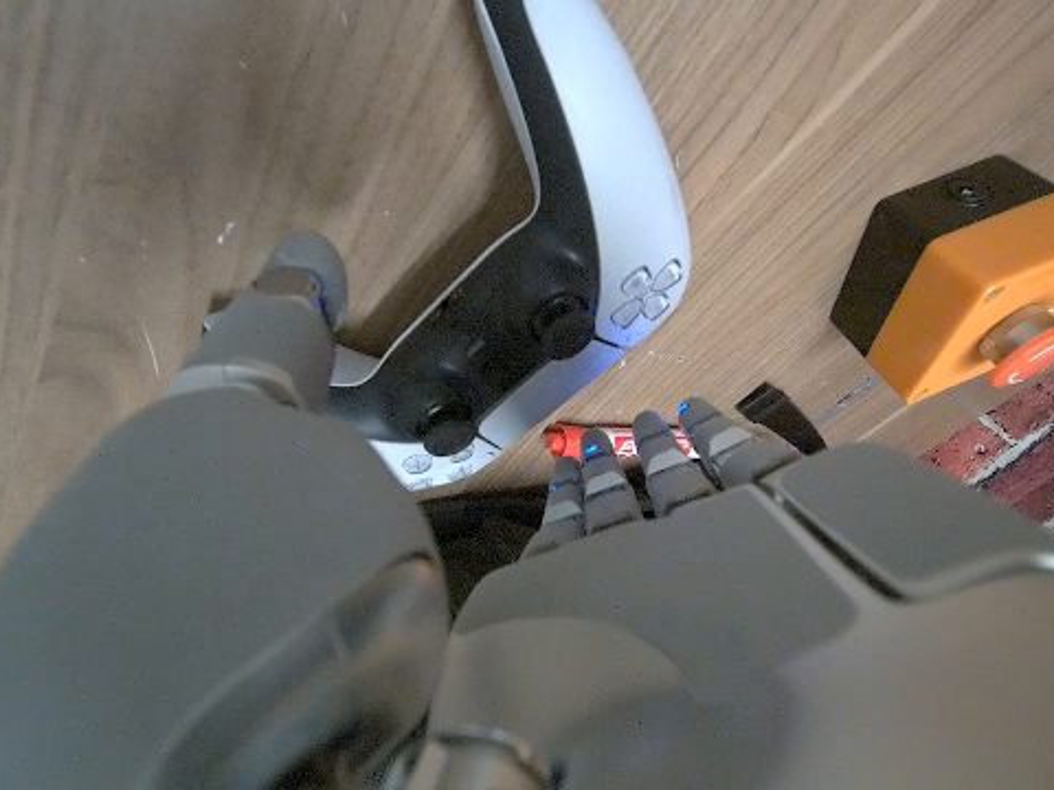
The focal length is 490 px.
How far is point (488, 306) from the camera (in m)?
0.148
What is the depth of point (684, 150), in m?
0.180
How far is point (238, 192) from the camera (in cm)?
14.1
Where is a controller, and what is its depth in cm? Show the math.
Location: (552, 273)
Endpoints: (448, 484), (620, 44)
Apparent size = √((620 - 448)² + (484 - 44)²) = 472 px
True size ≈ 14.6 cm
Depth = focal length · true size / apparent size = 490 · 14.6 / 472 = 15.2 cm
